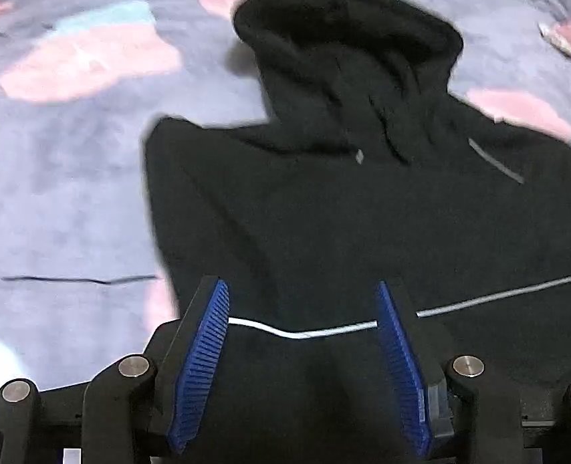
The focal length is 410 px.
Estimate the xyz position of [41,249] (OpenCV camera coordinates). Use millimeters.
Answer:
(-178, 18, 264)

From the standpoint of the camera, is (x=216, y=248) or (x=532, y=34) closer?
(x=216, y=248)

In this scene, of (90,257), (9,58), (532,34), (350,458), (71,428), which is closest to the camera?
(71,428)

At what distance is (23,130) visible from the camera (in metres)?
0.345

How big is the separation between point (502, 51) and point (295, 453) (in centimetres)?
73.3

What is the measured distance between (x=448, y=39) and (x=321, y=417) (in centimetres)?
45.3

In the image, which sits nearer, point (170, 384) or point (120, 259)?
point (170, 384)

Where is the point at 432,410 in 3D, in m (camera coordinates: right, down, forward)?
(0.027, 0.035, 0.071)

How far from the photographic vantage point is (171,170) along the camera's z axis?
29.8 cm

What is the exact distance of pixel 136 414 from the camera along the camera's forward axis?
0.232 ft

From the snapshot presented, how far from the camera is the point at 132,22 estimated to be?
52.0 cm

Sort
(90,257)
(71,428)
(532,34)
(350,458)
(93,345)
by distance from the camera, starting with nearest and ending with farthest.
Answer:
(71,428)
(350,458)
(93,345)
(90,257)
(532,34)

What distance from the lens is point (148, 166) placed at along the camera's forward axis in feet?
0.988

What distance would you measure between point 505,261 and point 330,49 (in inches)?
13.13

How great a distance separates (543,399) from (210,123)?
1.212 feet

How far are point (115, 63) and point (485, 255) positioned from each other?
447 millimetres

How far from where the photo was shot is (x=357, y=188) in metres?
0.317

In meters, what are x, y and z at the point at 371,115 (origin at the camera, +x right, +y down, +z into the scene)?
(0.081, -0.109, 0.373)

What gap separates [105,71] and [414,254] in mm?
391

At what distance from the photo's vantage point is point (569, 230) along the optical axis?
1.002ft

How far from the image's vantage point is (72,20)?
520 mm

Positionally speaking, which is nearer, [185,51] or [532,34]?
[185,51]

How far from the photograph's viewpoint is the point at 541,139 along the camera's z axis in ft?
1.288
